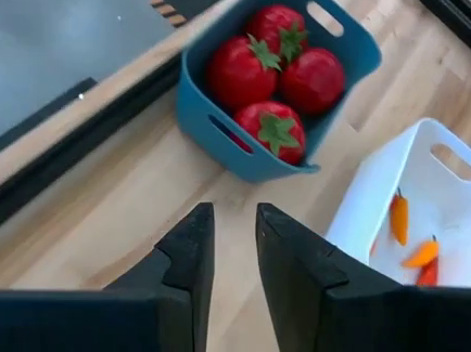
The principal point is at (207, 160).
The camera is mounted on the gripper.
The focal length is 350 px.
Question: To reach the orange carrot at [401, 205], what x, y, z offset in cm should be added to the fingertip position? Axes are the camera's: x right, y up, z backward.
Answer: [20.2, -3.0, -27.1]

